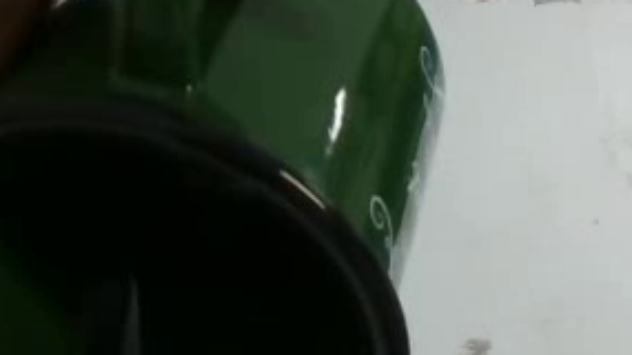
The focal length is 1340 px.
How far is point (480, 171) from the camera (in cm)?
40.6
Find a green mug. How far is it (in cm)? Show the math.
Location: (211, 134)
Edge pixels: (33, 40), (402, 324)
Span in the image = √((402 − 33)² + (324 − 40)²) = 466 px
Physical span ≈ 7.7 cm
Depth = focal length × physical span ÷ span in the image = 1340 × 7.7 ÷ 466 = 22.1 cm
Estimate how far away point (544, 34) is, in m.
0.447
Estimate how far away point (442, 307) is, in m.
0.376
